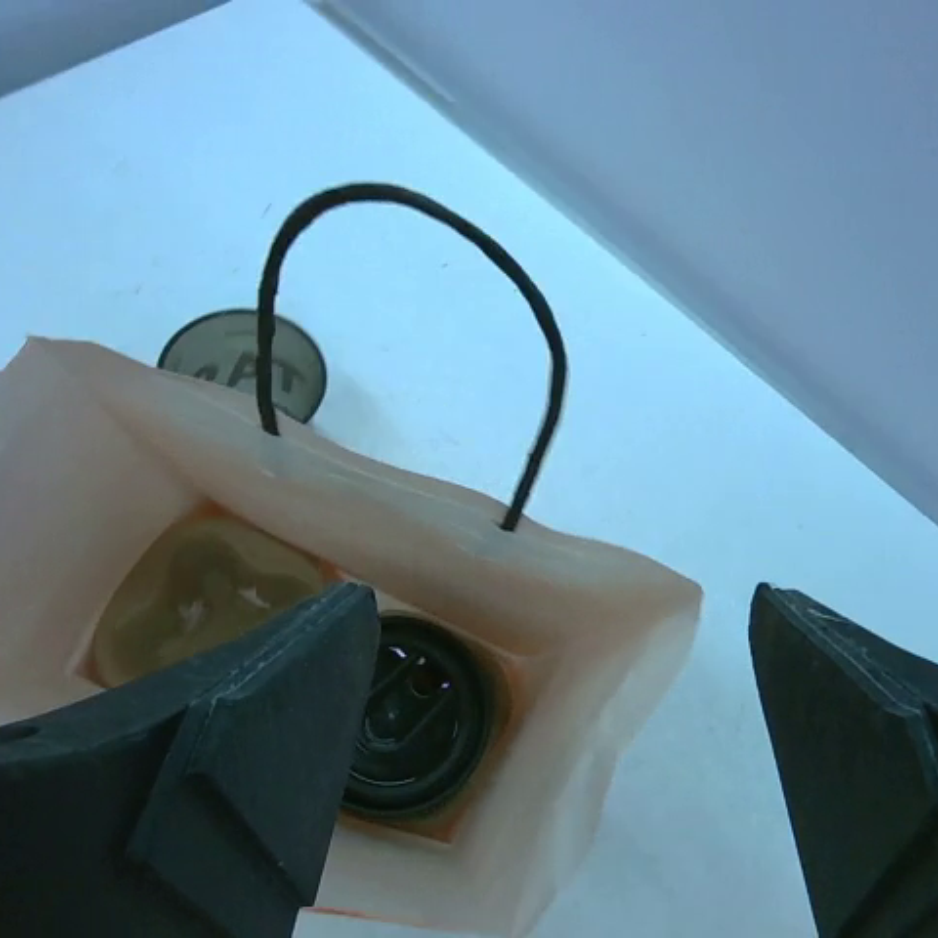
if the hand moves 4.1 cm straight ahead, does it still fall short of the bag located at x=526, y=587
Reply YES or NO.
YES

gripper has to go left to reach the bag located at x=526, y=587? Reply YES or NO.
YES

